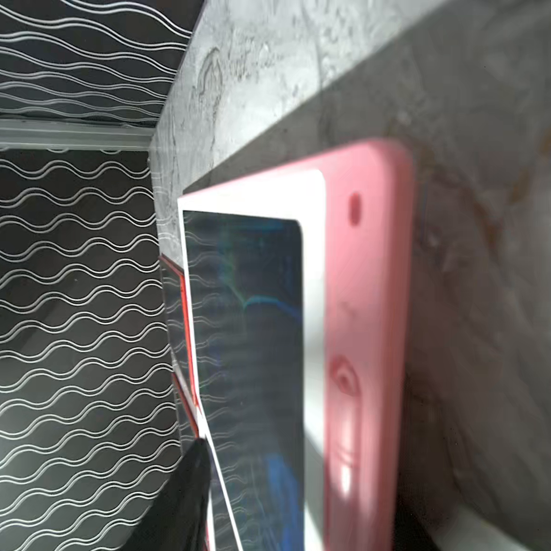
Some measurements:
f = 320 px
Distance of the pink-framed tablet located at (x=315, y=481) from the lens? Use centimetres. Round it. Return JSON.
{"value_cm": 8}
